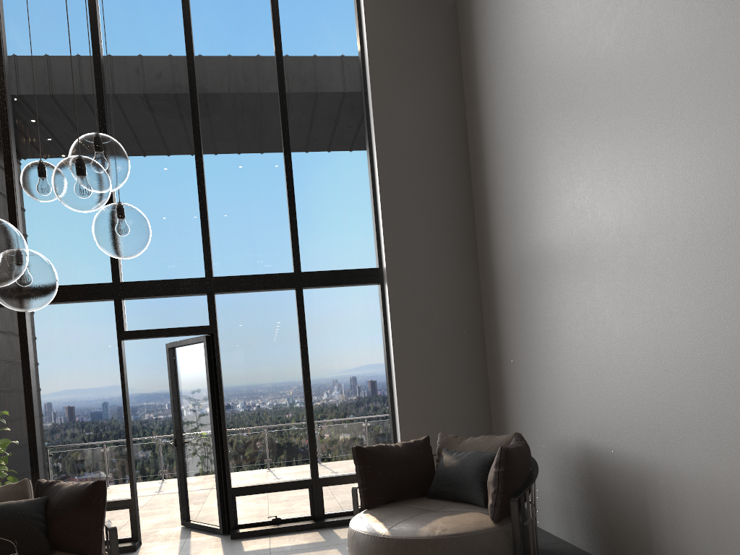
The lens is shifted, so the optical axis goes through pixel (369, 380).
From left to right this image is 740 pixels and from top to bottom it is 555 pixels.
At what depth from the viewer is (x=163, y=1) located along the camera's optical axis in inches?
243

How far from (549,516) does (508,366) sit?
4.62ft

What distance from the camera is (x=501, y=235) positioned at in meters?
5.76

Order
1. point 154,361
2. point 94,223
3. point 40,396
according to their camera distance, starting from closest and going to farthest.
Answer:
point 94,223 < point 40,396 < point 154,361

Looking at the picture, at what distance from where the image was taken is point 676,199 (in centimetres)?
336

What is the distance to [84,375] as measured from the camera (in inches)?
237

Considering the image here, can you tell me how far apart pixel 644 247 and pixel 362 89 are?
393 cm

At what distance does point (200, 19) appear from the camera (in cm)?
623

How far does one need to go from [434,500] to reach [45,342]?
12.9 ft

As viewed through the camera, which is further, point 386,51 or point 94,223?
point 386,51

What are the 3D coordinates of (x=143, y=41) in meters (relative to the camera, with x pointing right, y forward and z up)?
(-2.20, 6.14, 3.29)

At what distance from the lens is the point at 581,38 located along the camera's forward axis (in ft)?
13.6

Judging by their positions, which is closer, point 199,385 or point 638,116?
point 638,116

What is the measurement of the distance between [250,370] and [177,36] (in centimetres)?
334

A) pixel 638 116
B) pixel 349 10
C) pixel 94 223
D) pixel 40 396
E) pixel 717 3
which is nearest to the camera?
pixel 94 223

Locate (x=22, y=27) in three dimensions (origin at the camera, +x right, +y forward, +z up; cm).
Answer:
(-328, 596, 333)

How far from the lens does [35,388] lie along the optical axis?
5.92 metres

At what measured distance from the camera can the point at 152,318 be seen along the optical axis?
241 inches

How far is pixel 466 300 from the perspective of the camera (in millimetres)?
6376

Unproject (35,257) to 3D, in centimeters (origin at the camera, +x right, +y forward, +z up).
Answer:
(-124, 235, 46)

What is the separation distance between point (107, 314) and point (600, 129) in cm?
457

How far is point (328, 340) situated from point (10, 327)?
9.79ft

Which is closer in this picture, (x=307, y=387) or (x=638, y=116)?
(x=638, y=116)
